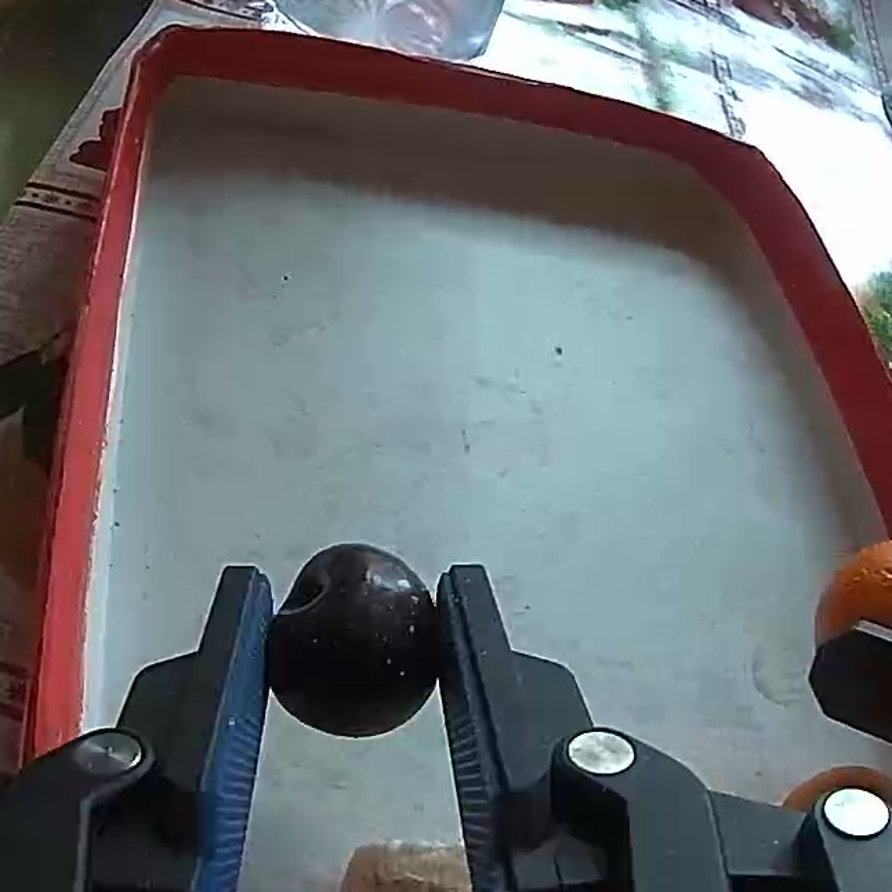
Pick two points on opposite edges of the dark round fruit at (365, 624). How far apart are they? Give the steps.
Real size ≈ 2.8 cm
Edges: (324, 733), (393, 553)
Size in pixels = √((393 − 324)² + (733 − 553)²) = 193 px
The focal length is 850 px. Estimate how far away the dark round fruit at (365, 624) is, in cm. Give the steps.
Depth = focal length × real size ÷ size in pixels = 850 × 2.8 ÷ 193 = 12.3 cm
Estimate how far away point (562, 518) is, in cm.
18.6
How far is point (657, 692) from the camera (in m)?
0.16
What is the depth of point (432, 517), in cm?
17.8
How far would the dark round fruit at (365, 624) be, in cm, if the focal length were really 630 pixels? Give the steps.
Depth = focal length × real size ÷ size in pixels = 630 × 2.8 ÷ 193 = 9.1 cm
